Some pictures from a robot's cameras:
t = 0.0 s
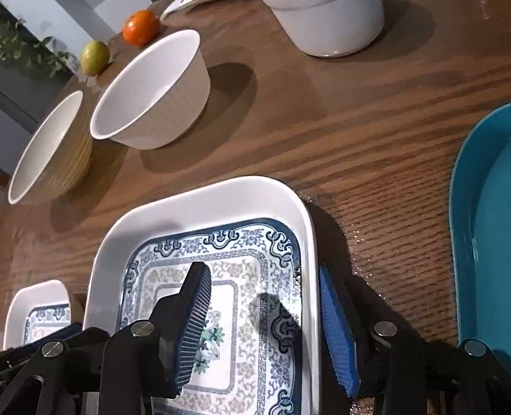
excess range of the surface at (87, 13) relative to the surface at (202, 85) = 90.7 centimetres
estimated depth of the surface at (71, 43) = 113.9 centimetres
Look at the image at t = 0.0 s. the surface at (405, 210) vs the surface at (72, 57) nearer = The surface at (405, 210)
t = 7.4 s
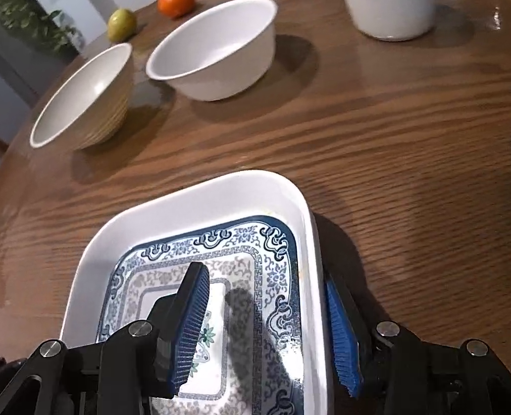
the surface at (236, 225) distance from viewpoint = 15.5 centimetres
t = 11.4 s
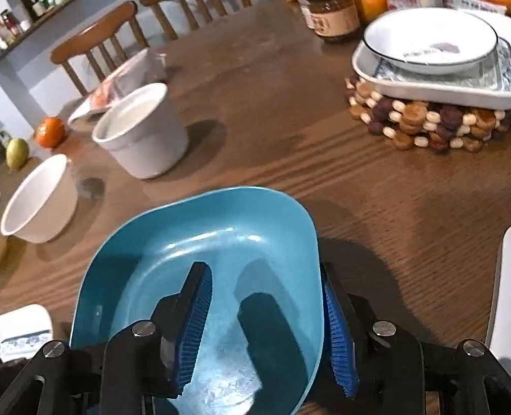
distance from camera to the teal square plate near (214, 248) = 16.2 centimetres
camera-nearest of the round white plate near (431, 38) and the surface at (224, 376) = The surface at (224, 376)
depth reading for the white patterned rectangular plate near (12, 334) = 21.0 centimetres
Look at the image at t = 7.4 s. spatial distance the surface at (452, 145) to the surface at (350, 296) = 11.3 centimetres
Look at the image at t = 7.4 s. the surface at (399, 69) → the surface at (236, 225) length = 15.6 centimetres
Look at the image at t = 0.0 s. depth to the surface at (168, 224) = 18.4 centimetres
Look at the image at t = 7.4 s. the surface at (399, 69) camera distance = 18.7 centimetres
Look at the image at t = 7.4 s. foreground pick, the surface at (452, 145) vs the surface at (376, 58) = The surface at (452, 145)
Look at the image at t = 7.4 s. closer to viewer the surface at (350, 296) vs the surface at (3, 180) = The surface at (350, 296)
